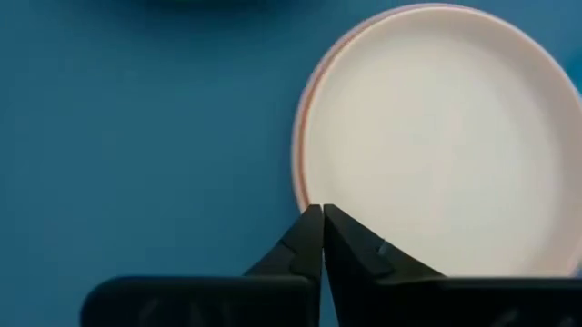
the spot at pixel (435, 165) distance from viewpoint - 7.3 in
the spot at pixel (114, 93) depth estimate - 7.0 in
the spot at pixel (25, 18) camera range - 7.0 in
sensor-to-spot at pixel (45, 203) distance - 6.5 in
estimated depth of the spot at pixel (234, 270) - 6.7 in
